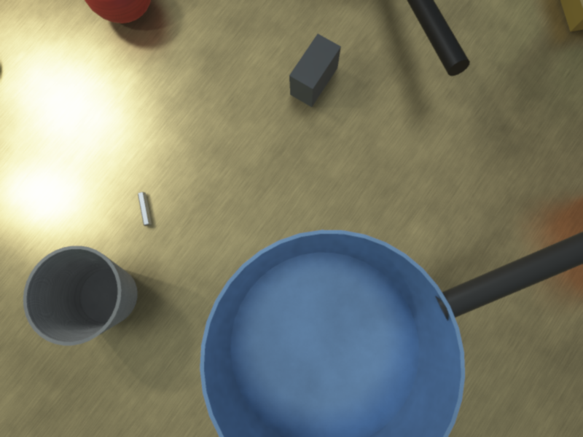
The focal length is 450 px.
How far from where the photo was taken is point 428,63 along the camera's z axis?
508 mm

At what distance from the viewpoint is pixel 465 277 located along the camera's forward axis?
46.4 centimetres

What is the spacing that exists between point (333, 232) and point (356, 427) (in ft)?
0.683

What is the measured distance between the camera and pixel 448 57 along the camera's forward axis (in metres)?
0.433

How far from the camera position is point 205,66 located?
0.513 metres

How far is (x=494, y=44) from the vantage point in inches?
20.10

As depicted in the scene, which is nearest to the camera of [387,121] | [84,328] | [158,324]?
[84,328]

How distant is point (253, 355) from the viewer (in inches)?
17.76

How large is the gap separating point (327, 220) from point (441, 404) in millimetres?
205

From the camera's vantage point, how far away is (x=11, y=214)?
19.17 inches

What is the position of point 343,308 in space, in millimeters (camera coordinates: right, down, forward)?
(53, 91, 457)

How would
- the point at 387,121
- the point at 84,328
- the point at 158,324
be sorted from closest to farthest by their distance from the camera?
the point at 84,328
the point at 158,324
the point at 387,121

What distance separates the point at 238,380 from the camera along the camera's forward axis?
44.7cm

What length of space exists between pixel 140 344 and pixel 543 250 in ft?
1.241

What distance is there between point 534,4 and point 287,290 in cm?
43.0

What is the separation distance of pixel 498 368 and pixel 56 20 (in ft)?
2.023

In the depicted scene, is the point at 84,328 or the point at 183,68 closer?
the point at 84,328

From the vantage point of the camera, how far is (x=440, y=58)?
1.455ft

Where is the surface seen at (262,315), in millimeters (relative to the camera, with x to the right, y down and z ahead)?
(-29, 98, 458)

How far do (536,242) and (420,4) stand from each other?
27.2 centimetres

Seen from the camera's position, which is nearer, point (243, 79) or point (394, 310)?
point (394, 310)

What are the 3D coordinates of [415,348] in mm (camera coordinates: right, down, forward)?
(123, 129, 449)
